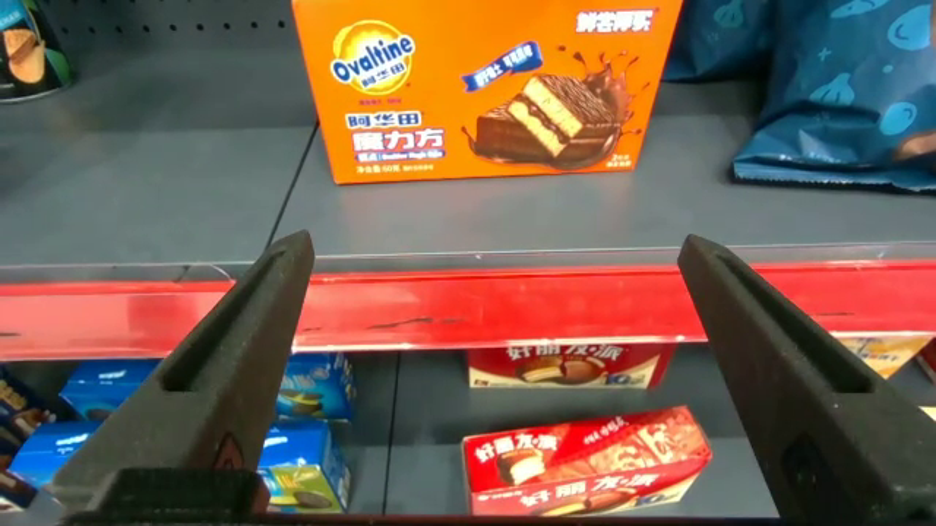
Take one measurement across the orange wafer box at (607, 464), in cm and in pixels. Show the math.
True span ≈ 24.7 cm
Edge pixels: (468, 484), (709, 450)
Span in the image = √((709 − 468)² + (484 − 450)²) = 243 px
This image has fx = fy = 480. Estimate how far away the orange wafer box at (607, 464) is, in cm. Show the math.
Depth = focal length × true span ÷ span in the image = 480 × 24.7 ÷ 243 = 48.8 cm
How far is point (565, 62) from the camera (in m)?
0.236
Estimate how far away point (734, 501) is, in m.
0.539
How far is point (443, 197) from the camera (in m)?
0.268
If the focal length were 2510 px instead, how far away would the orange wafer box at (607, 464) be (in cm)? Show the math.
Depth = focal length × true span ÷ span in the image = 2510 × 24.7 ÷ 243 = 255.1 cm
